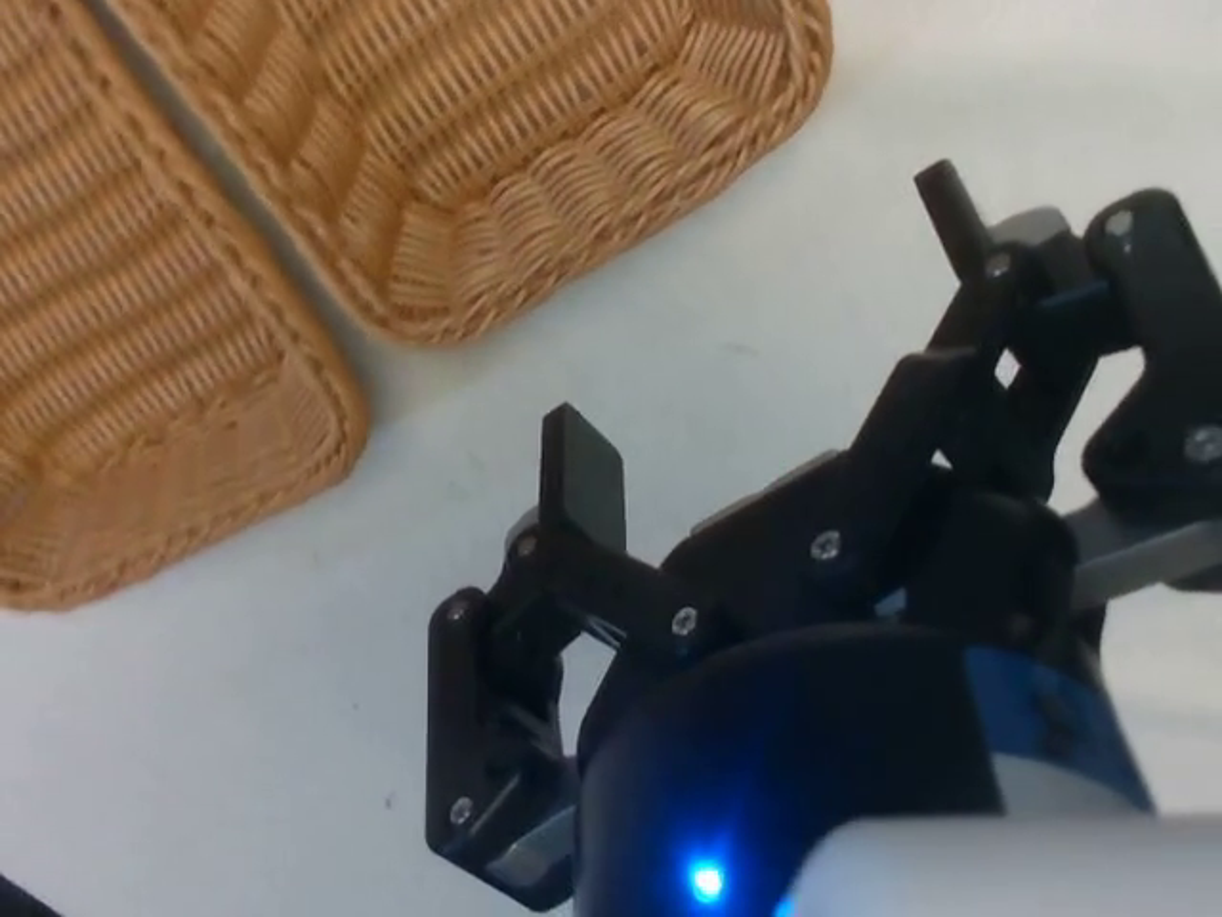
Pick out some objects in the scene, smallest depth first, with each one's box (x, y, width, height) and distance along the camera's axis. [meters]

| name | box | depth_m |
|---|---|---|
| brown wicker basket | [111, 0, 721, 342] | 0.440 |
| brown wicker basket | [0, 0, 367, 608] | 0.493 |

